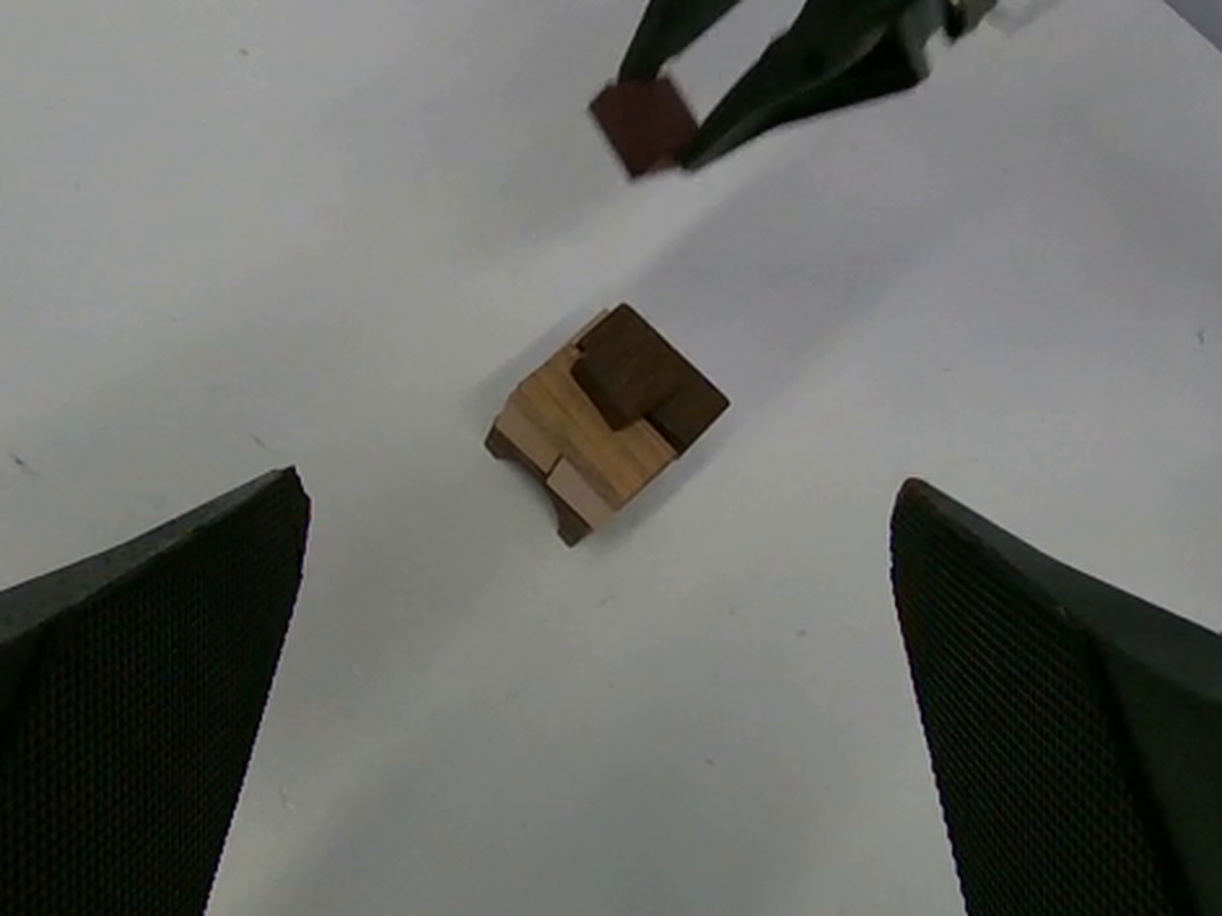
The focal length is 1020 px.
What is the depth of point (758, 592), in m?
0.453
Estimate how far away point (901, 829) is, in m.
0.426
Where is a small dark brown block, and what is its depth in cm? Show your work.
Location: (644, 115)
Opposite edges: (623, 83), (673, 166)
Apparent size = sqrt((673 - 623)^2 + (166 - 83)^2) = 97 px
True size: about 3.0 cm
Depth = focal length * true size / apparent size = 1020 * 3.0 / 97 = 31.5 cm
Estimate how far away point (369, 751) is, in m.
0.376
